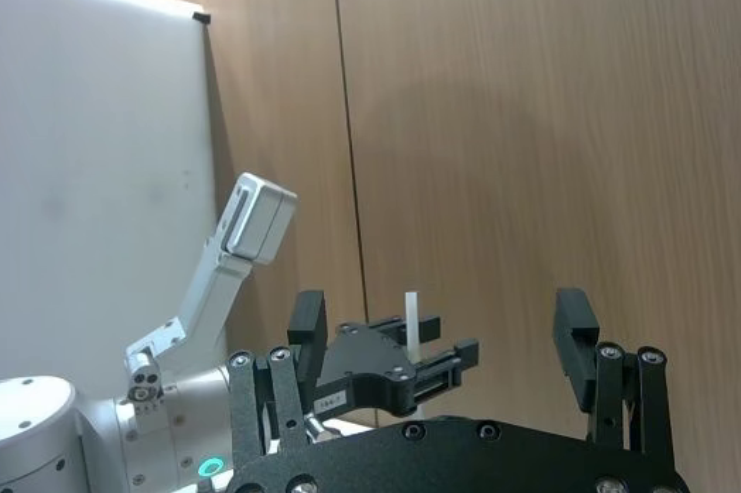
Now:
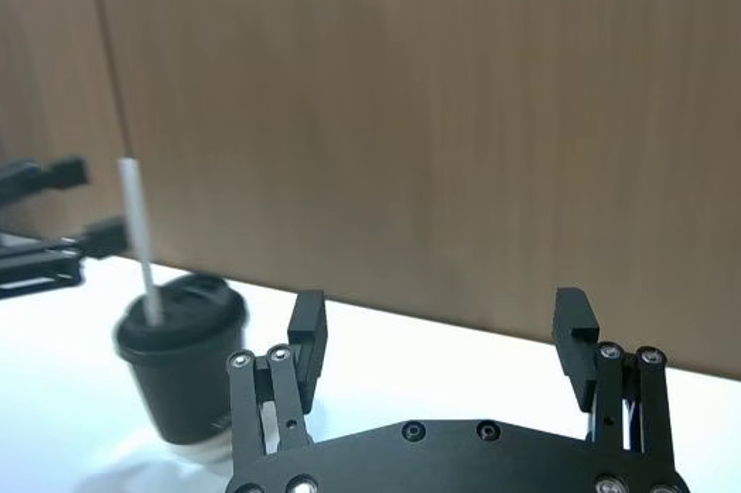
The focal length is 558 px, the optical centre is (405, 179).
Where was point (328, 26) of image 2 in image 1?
[524, 179]
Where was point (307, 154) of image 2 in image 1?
[502, 300]
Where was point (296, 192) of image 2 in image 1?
[489, 339]
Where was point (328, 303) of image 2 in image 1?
hidden
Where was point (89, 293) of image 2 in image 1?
hidden
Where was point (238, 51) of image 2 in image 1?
[438, 207]
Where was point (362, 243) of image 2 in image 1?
[559, 393]
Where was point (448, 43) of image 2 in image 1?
[643, 186]
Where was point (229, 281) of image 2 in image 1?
hidden
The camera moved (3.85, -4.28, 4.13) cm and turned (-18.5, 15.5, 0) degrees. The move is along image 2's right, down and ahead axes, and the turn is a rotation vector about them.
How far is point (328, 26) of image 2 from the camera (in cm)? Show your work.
Same point in image 1: (524, 179)
Lens distortion: small
With the camera's turn undone = (524, 179) rotated by (18.5, -15.5, 0) degrees = (372, -7)
Parallax in x = 372 − 328 = 44 px
Pixels from centre = 372 − 405 = -33 px
Depth = (focal length × move right − pixels from centre × move ahead) / parallax = (558 × 3.85 − (-33) × 4.13) / 44 = (2148.3 − (-136.29)) / 44 = 2284.59 / 44 = 51.9 cm
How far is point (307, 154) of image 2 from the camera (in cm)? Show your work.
Same point in image 1: (502, 300)
Lens distortion: small
With the camera's turn undone = (502, 300) rotated by (18.5, -15.5, 0) degrees = (348, 116)
Parallax in x = 348 − 307 = 41 px
Pixels from centre = 348 − 405 = -57 px
Depth = (focal length × move right − pixels from centre × move ahead) / parallax = (558 × 3.85 − (-57) × 4.13) / 41 = (2148.3 − (-235.41)) / 41 = 2383.71 / 41 = 58.1 cm
